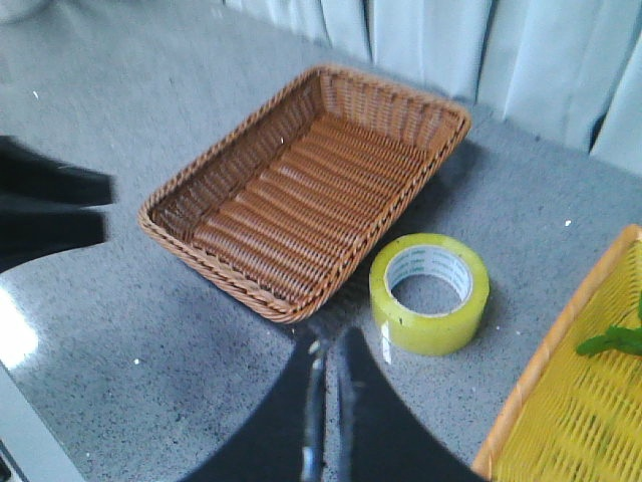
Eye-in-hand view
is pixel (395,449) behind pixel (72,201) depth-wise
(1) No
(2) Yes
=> 1
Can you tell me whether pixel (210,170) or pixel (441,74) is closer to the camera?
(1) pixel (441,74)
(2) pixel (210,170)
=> 2
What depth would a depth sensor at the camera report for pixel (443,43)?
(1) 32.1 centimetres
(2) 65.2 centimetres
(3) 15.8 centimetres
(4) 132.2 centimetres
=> 2
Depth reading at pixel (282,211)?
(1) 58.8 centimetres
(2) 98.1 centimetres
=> 1
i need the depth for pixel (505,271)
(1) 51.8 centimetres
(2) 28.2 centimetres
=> 1
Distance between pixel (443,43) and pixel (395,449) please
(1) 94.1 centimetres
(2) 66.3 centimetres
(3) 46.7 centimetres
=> 2
